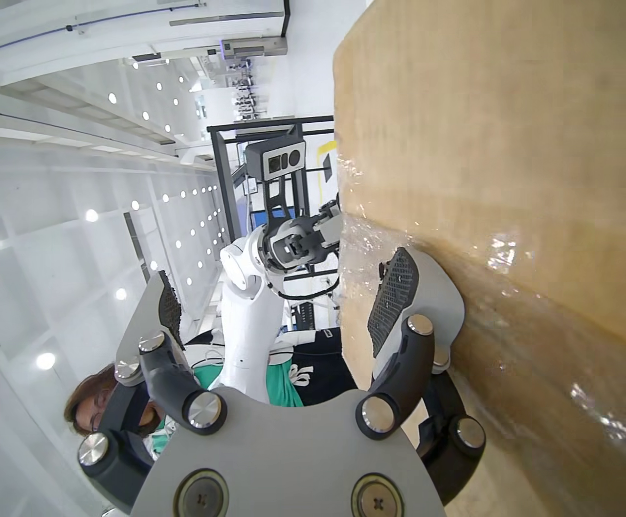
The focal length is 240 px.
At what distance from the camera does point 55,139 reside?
115.20 inches

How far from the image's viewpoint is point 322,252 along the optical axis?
23.9 centimetres

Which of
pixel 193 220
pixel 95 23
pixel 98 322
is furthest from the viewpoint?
pixel 193 220

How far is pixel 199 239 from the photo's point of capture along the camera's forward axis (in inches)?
230.99

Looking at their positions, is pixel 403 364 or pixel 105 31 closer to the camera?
pixel 403 364

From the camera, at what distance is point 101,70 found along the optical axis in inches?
140.08

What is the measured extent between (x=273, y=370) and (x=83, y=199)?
450.5 cm

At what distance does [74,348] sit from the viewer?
10.313ft

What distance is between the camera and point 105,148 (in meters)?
3.651

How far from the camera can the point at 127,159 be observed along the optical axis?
4.434 metres

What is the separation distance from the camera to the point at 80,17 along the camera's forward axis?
238.9 centimetres

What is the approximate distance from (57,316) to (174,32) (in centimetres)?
405.3

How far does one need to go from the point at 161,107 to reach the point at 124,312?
159.71 inches

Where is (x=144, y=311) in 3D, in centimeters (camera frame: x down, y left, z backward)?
(2.4, 6.4, -9.7)

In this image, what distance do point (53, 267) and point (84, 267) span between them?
419 mm

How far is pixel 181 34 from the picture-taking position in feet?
9.655

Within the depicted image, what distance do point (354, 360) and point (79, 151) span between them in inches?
202.38

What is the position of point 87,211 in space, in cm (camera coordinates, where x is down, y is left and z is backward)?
(-65.5, 330.0, -362.2)

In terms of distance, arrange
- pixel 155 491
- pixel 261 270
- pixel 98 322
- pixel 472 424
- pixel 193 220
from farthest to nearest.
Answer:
pixel 193 220
pixel 98 322
pixel 261 270
pixel 472 424
pixel 155 491

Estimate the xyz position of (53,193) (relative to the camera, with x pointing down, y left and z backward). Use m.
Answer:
(-0.842, 3.432, -3.160)

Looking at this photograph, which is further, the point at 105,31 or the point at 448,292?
the point at 105,31

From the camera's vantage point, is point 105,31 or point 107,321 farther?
point 107,321

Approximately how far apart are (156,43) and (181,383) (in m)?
4.344
